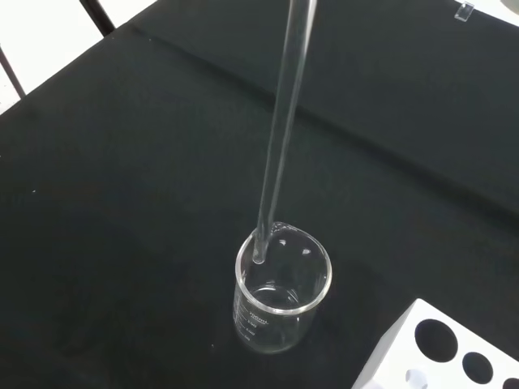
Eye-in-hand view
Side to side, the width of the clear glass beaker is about 6 cm.
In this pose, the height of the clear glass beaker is 10 cm.
